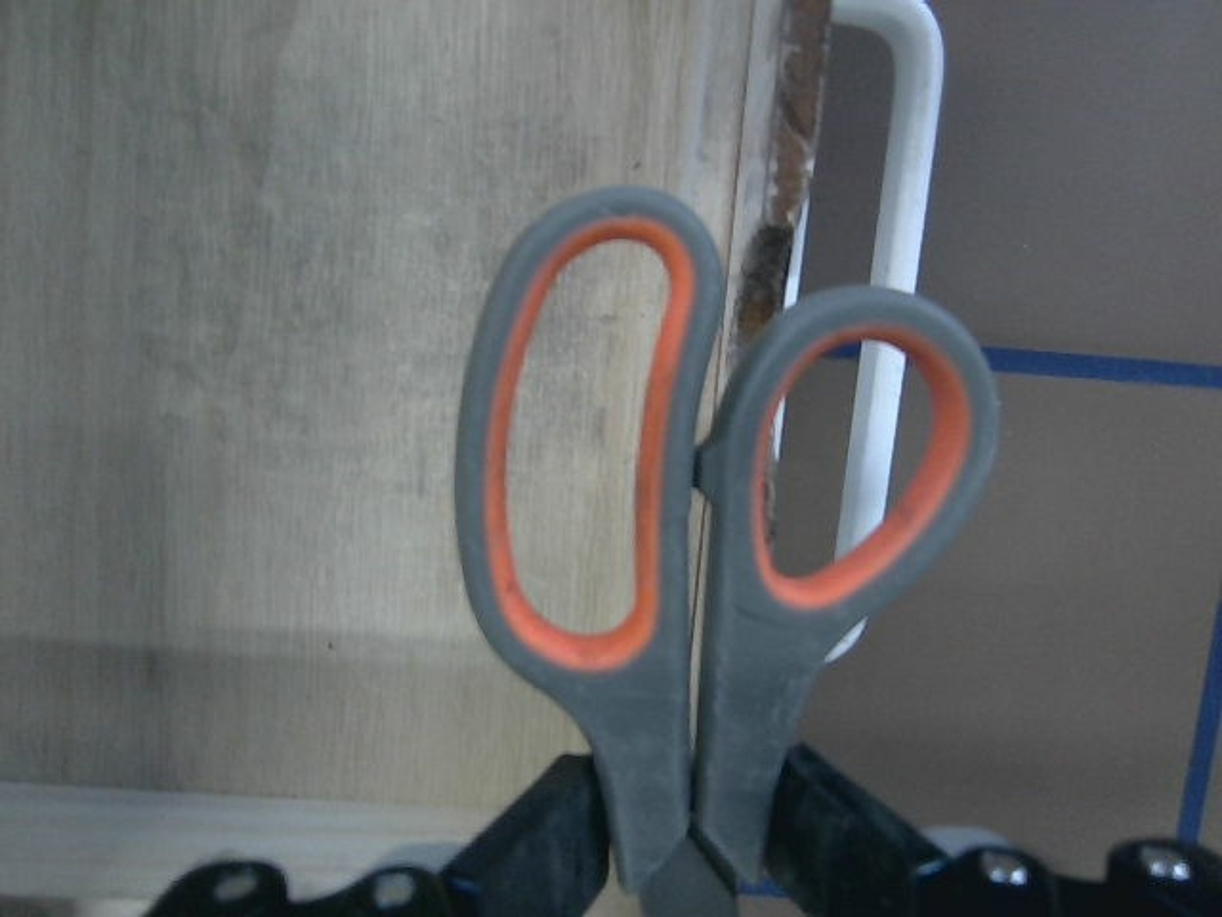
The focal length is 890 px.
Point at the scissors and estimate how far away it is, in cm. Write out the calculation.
Pixel: (684, 803)
Edges: (460, 410), (843, 633)
Span in the image = √((843 − 460)² + (633 − 410)²) = 443 px
Real span ≈ 6.9 cm
Depth = focal length × real span / span in the image = 890 × 6.9 / 443 = 13.9 cm
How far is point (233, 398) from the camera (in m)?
0.245
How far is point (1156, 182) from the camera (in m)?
0.349
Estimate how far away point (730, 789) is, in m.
0.142
